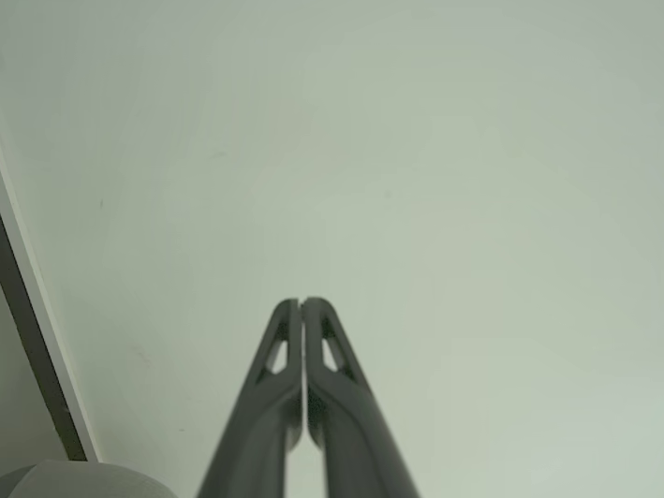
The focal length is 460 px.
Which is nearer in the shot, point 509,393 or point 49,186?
point 49,186

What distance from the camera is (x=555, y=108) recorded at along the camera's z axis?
24.63 inches

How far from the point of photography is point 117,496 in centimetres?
59.2

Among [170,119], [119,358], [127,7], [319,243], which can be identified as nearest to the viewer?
[127,7]

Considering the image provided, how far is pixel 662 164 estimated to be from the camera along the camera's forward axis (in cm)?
66.3

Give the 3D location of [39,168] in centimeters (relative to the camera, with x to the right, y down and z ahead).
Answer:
(-41.9, -11.6, 62.6)

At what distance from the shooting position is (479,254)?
0.72m

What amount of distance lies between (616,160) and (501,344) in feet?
1.08

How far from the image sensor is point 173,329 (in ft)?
2.49

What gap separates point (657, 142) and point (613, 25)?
17.3 centimetres

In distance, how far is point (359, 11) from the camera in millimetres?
564

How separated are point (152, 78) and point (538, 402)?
839mm

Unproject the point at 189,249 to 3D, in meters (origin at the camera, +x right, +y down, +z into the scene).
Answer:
(-0.219, 0.001, 0.693)

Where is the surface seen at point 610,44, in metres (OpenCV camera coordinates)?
(0.340, -0.251, 0.594)

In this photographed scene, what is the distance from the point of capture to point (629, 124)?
638mm

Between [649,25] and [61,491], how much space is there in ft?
3.19

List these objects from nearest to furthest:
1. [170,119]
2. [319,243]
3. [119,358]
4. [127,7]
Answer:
[127,7] < [170,119] < [319,243] < [119,358]

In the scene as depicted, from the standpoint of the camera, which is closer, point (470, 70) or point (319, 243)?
point (470, 70)

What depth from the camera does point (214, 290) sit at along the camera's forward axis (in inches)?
28.63

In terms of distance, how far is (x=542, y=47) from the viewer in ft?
1.94

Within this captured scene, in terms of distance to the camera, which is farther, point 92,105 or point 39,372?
point 39,372

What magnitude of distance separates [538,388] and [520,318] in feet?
0.54

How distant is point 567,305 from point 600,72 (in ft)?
1.16
